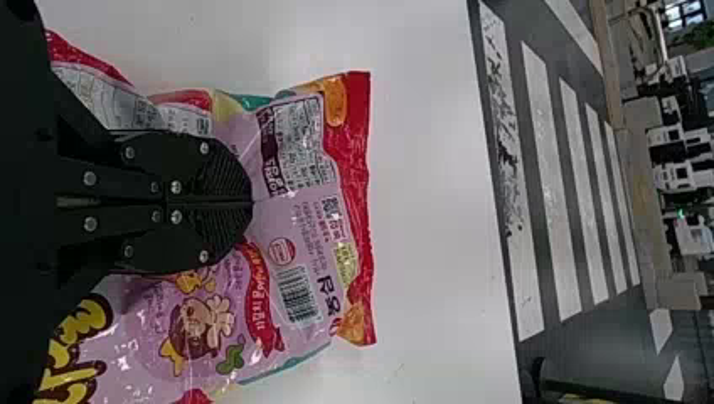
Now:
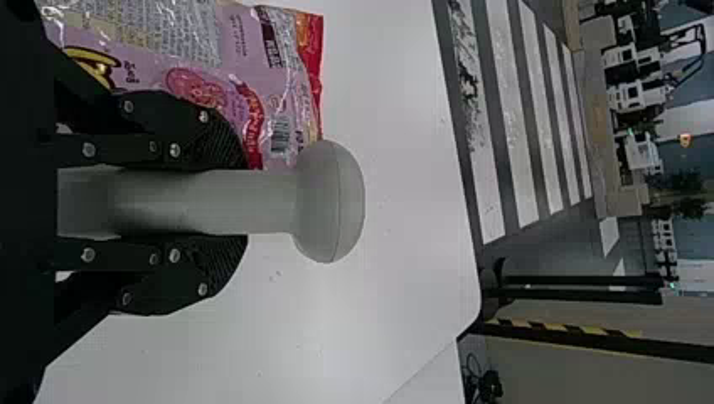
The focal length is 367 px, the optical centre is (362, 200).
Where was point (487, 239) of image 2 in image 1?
[524, 336]
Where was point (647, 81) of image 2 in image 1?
[696, 161]
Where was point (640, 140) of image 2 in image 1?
[693, 224]
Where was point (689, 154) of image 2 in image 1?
out of view
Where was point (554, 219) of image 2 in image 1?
[599, 310]
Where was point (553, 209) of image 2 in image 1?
[597, 299]
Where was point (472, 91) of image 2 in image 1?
[511, 172]
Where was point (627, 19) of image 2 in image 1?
[672, 100]
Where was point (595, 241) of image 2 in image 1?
[645, 335]
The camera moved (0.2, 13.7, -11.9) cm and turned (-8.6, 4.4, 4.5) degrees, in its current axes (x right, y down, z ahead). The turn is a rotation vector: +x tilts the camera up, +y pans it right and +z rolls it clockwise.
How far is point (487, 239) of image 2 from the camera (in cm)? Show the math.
In image 1: (524, 336)
Lens distortion: small
Without the rotation = (524, 336) rotated by (8.6, -4.4, -4.5) degrees = (493, 262)
Disparity in y = 262 - 239 = 23 px
Pixels from centre = 262 - 200 = 62 px
Depth = (focal length * move down - pixels from centre * move ahead) / disparity = (367 * 13.7 - 62 * (-11.9)) / 23 = (5027.9 - (-737.8)) / 23 = 5765.7 / 23 = 250.7 cm
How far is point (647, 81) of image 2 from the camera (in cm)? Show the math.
In image 1: (696, 161)
Lens distortion: small
Without the rotation = (696, 161) rotated by (8.6, -4.4, -4.5) degrees = (651, 84)
Disparity in x = 651 - 647 = 4 px, too small to triangulate
Depth ≈ 765.6 cm
